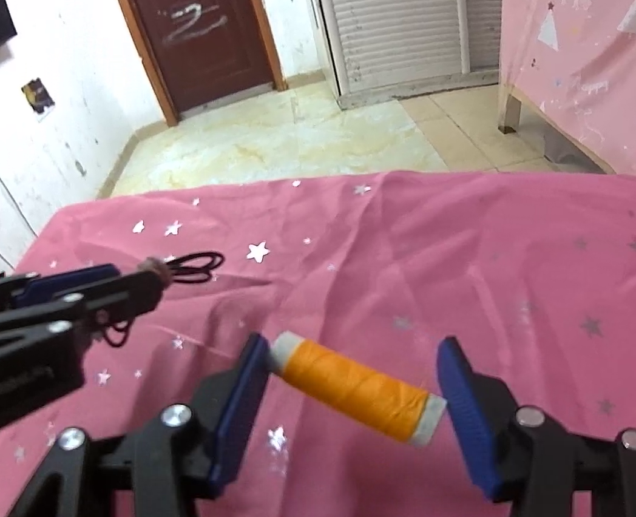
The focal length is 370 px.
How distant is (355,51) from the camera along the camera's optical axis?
1750 mm

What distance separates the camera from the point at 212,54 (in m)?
2.224

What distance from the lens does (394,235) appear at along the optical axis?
0.195m

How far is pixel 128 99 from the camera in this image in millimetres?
2305

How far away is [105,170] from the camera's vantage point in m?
2.034

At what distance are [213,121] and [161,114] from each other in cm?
51.5

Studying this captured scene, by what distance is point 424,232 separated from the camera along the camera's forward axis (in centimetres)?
19.2

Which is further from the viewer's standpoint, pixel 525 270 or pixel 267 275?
pixel 267 275

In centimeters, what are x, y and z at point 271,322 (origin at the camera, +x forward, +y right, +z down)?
(17.7, -2.3, 3.1)

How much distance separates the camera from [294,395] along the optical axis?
0.149 m

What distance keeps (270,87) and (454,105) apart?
131.7cm

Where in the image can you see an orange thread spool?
(355,385)

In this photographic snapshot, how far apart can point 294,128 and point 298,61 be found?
74.1 cm

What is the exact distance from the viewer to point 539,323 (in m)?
0.141

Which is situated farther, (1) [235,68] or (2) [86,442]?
(1) [235,68]

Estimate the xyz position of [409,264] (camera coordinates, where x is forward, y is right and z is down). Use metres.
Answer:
(0.181, 0.045, 0.003)

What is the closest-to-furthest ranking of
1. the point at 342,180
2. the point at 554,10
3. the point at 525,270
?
the point at 525,270 → the point at 342,180 → the point at 554,10

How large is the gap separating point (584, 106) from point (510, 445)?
1.298m

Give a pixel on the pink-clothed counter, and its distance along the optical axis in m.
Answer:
[559, 286], 0.149 m
